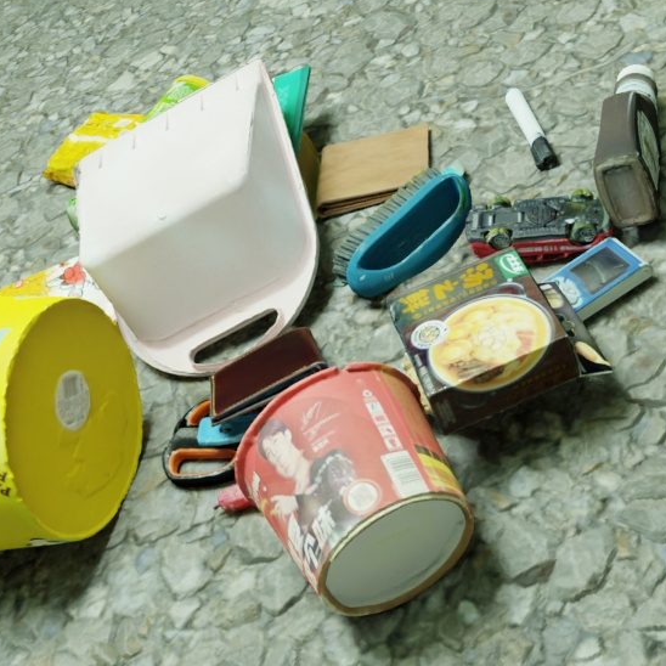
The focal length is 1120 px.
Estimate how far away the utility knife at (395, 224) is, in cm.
101.5
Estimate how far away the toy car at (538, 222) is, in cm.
91.4
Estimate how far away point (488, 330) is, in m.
0.759
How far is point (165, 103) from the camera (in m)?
1.171
